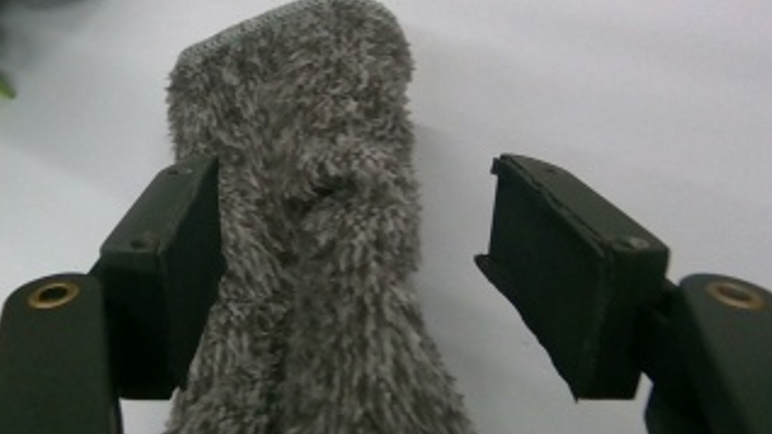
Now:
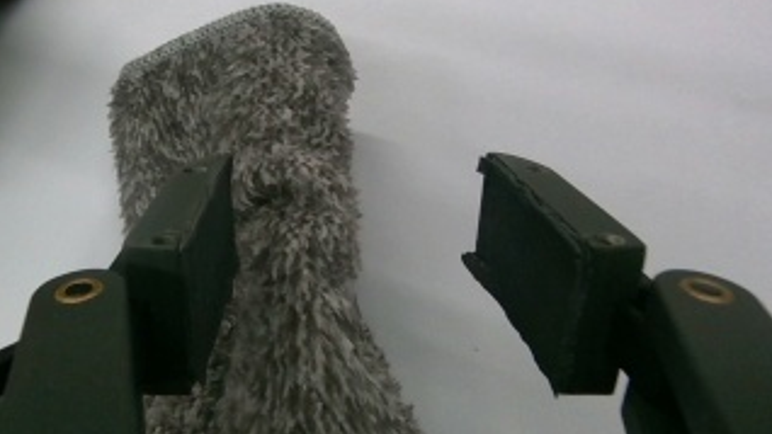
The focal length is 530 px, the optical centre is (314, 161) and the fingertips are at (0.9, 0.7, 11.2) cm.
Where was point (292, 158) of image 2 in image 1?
[358, 151]
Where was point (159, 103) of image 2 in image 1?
[217, 89]
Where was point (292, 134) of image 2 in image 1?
[356, 126]
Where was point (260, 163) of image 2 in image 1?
[326, 154]
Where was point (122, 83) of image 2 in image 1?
[181, 68]
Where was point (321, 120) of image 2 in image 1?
[385, 112]
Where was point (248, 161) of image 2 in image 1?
[313, 152]
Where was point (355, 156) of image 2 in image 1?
[416, 149]
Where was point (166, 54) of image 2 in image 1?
[225, 40]
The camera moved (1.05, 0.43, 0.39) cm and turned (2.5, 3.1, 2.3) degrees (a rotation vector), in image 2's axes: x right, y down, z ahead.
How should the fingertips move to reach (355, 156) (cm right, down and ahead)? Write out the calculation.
Match in image 1: (416, 149)
Lens distortion: small
With the camera's turn undone = (416, 149) rotated by (-2.5, -3.1, -2.3) degrees = (386, 169)
Shift in x = 386 - 355 = 31 px
Pixels from centre = 386 - 314 = 72 px
Depth = (focal length * move right - pixels from centre * move ahead) / shift = (530 * 1.05 - 72 * 0.39) / 31 = (556.5 - 28.08) / 31 = 528.42 / 31 = 17.0 cm
Right of the camera = (x - centre x) * depth / focal length = (355 - 314) * 17.0 / 530 = 1.3 cm
Down from the camera = (y - centre y) * depth / focal length = (156 - 161) * 17.0 / 530 = -0.2 cm
Offset = (right, down, depth) - fingertips = (1.3, -0.2, 17.0) - (0.9, 0.7, 11.2) = (0.4, -0.9, 5.8) cm
Between the fingers? no
